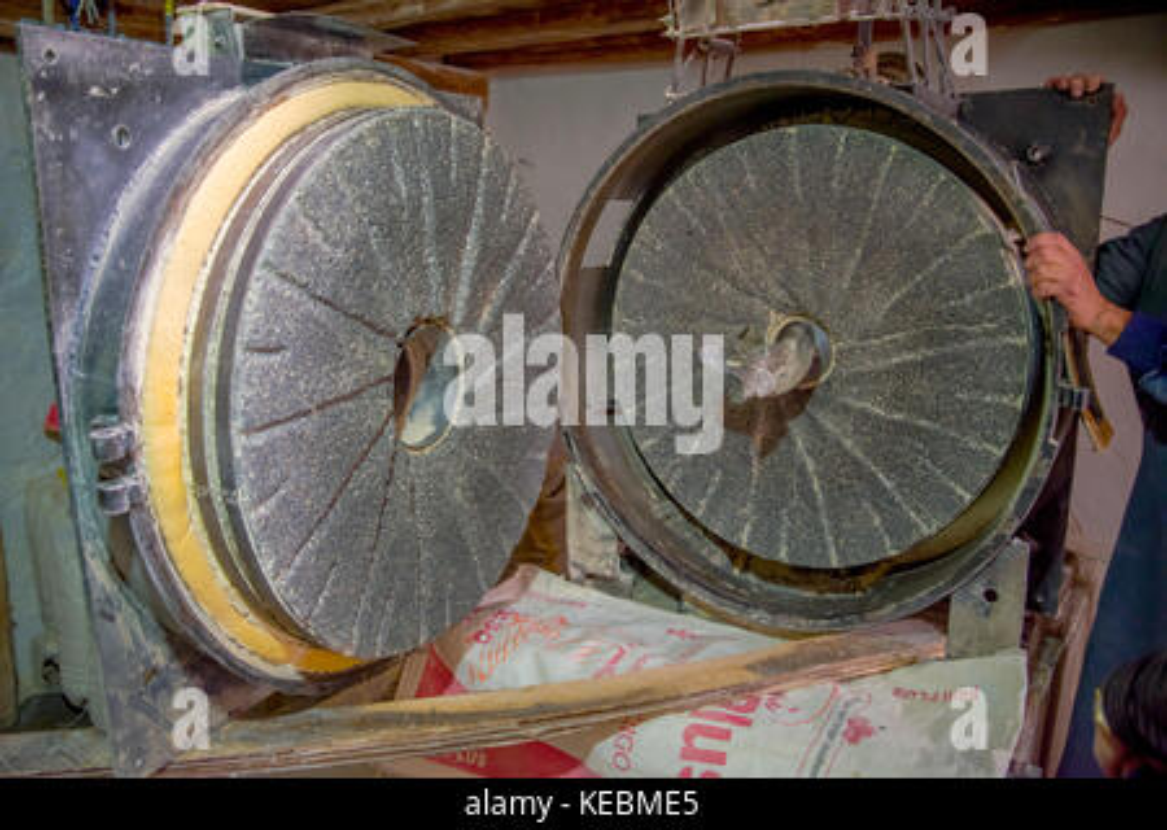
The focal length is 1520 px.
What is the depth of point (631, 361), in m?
2.049
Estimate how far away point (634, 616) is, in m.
2.053
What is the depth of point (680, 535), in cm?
208.0
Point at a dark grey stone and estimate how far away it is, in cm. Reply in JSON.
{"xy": [877, 322], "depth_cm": 185.5}
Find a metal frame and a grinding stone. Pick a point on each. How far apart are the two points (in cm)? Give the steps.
Metal frame: pixel (628, 468), depth ≈ 209.6 cm
Grinding stone: pixel (338, 379), depth ≈ 154.8 cm
Difference across the image ≈ 33.1 cm
Depth difference = 209.6 - 154.8 = 54.8 cm
Straight-line distance = sqrt(difference across the image^2 + depth difference^2) = sqrt(33.1^2 + 54.8^2) = 64.0 cm
